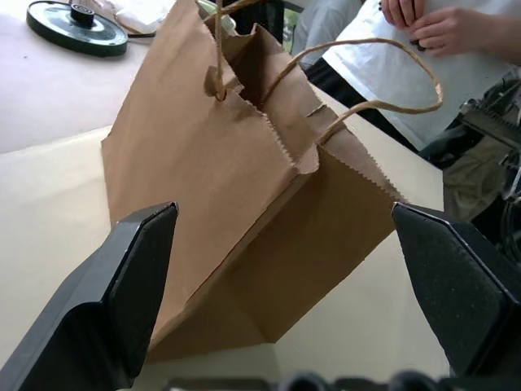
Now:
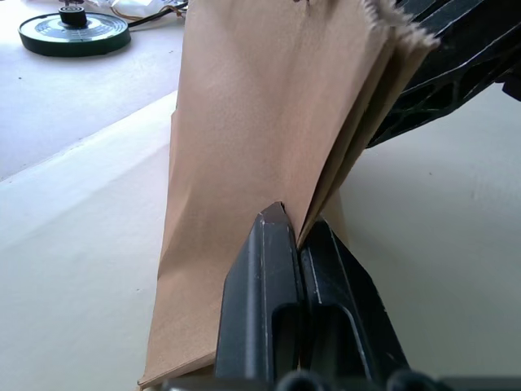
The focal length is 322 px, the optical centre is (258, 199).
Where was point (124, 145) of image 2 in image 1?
hidden
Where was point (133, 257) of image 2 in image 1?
hidden
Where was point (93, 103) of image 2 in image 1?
[90, 103]
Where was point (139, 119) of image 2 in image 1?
hidden
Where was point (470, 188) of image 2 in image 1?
hidden
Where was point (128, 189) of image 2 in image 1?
hidden
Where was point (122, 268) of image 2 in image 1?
hidden
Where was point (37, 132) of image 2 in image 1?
[42, 115]
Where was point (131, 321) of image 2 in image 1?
hidden
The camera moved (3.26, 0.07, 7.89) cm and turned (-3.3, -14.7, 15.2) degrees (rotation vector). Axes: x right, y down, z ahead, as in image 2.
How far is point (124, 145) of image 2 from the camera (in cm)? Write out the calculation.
Same point in image 1: hidden, so can't triangulate
Estimated depth ≈ 22.1 cm
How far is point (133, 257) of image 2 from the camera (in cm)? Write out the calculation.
Same point in image 1: hidden, so can't triangulate
Estimated depth ≈ 15.3 cm
